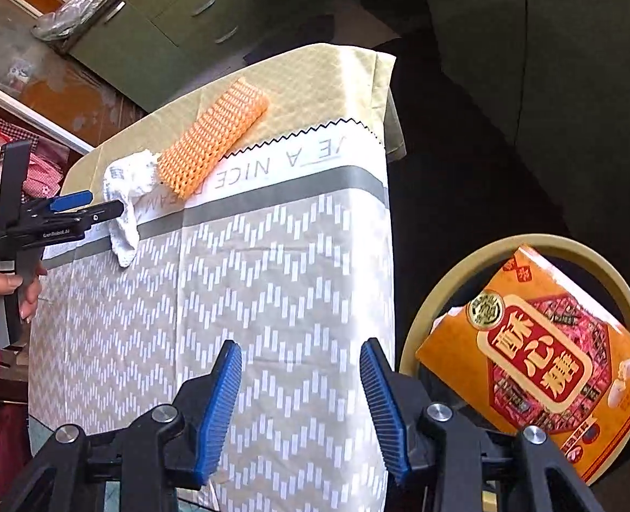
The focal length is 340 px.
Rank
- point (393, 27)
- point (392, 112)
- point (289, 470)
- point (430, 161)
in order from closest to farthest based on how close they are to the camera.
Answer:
point (289, 470), point (392, 112), point (430, 161), point (393, 27)

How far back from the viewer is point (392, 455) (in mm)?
76

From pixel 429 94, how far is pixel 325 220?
3.352ft

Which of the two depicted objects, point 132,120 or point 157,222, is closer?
point 157,222

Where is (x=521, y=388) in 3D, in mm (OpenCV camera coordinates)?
(145, 90, 188)

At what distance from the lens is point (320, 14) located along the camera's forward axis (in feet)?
4.81

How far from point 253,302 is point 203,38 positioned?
66.87 inches

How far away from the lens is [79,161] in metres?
0.53

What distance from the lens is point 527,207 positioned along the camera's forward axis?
80.0 cm

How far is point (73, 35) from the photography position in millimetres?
1027

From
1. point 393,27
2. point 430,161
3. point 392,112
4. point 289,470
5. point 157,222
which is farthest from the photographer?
point 393,27

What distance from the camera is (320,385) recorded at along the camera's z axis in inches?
8.88

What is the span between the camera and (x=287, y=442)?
22.0 cm

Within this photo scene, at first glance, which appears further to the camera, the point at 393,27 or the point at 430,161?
the point at 393,27

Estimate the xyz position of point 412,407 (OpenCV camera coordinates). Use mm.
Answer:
(28, 42, 84)

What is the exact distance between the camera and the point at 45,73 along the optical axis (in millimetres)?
952

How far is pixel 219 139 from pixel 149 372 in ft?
0.80

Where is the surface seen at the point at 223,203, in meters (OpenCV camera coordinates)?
(-0.088, -0.052, 0.314)

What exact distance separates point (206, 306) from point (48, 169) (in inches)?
51.70

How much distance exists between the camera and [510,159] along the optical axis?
2.790 feet

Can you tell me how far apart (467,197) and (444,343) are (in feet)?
2.58

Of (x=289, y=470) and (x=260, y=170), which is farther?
(x=260, y=170)

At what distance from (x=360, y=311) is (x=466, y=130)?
945 mm
